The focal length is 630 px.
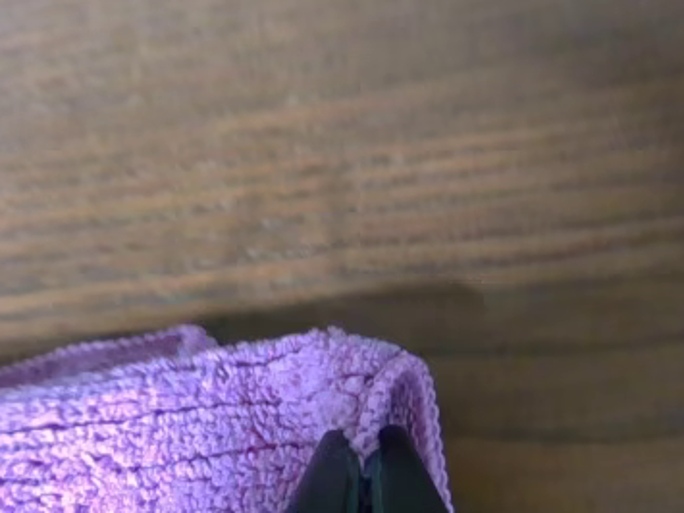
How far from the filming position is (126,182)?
0.498 feet

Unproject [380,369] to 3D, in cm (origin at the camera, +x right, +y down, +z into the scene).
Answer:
(0.7, 2.0, 11.2)

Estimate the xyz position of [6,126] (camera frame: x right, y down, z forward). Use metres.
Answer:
(-0.088, -0.034, 0.164)

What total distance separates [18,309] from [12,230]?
0.02 m

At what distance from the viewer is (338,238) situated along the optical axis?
0.14m

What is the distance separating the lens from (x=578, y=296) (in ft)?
0.40

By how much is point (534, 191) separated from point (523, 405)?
4.4 centimetres

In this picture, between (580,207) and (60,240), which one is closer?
(580,207)

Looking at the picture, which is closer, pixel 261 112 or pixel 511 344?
pixel 511 344

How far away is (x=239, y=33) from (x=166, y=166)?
0.04 metres

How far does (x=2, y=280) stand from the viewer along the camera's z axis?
15.0 cm

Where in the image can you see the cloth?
(33, 463)

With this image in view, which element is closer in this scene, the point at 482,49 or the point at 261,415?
the point at 261,415

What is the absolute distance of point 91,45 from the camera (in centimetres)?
16.7

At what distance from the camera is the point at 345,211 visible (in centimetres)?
13.8

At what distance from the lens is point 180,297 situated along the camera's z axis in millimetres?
140

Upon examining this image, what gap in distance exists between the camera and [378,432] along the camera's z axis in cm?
9.0

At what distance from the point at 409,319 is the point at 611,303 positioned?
0.130 feet
